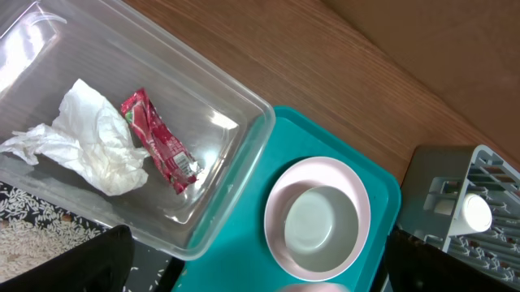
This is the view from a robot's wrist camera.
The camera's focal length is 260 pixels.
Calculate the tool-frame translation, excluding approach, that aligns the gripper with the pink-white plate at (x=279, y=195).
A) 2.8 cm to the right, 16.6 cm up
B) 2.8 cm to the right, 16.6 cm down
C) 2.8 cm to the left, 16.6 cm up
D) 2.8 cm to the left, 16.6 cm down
B
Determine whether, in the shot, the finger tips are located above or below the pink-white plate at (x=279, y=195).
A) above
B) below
B
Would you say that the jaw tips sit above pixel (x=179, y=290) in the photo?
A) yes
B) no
A
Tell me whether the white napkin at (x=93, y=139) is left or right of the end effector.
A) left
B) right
A
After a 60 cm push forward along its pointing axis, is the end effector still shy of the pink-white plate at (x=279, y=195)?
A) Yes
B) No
B
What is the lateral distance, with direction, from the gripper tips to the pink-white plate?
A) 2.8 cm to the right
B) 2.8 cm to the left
A
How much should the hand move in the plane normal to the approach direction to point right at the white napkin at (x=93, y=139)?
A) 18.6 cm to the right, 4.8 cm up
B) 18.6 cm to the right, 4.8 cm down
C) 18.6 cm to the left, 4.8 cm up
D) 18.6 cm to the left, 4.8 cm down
D
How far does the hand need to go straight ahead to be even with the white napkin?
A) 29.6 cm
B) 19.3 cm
B
